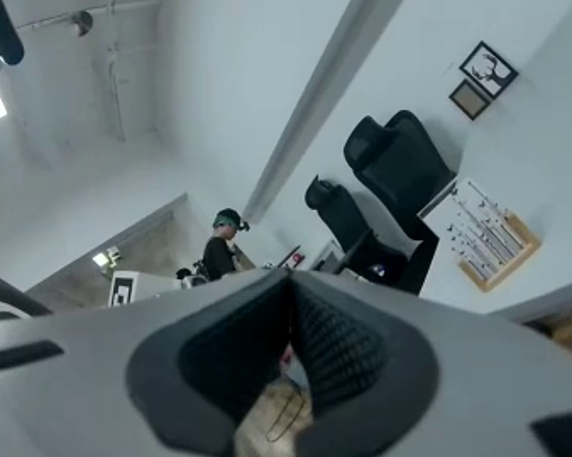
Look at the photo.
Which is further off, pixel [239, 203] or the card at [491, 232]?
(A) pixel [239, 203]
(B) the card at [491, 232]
A

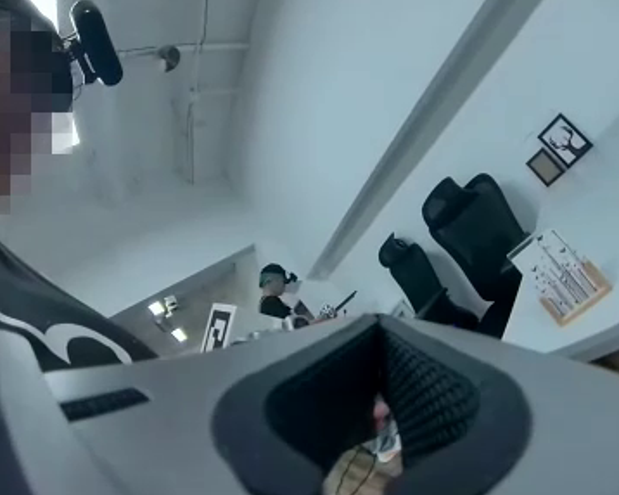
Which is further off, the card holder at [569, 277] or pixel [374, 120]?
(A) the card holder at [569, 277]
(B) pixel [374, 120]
B

